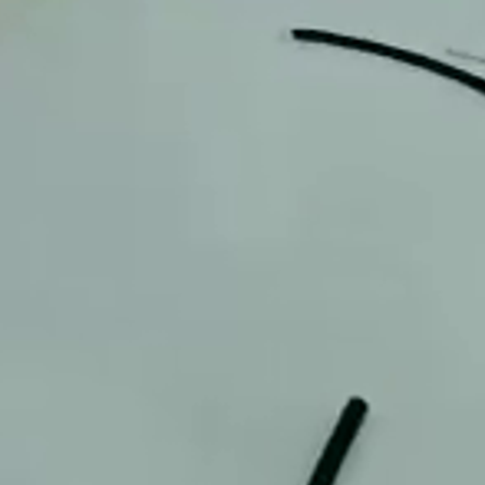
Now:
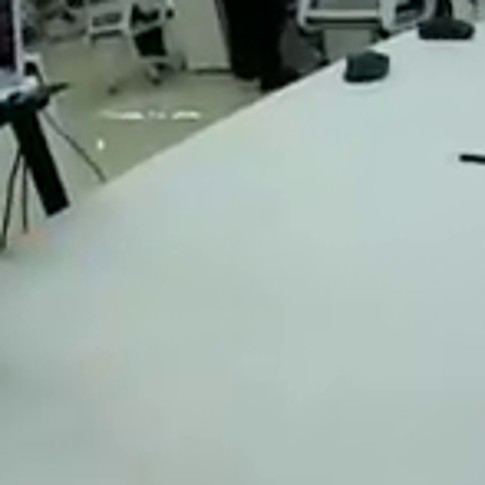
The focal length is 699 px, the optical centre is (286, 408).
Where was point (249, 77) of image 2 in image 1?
out of view
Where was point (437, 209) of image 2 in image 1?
[233, 112]
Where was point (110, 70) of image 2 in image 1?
out of view
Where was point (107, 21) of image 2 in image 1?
out of view
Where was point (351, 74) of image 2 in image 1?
out of view
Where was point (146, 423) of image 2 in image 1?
out of view
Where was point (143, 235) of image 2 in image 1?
out of view
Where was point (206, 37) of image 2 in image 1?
out of view
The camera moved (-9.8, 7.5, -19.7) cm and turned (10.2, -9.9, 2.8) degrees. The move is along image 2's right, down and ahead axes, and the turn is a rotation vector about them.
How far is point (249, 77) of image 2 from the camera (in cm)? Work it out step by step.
Match in image 1: out of view, so can't triangulate
Depth ≈ 376.2 cm
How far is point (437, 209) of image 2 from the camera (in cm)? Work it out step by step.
Match in image 1: (233, 112)
Lens distortion: too large to triangulate
Depth ≈ 55.6 cm
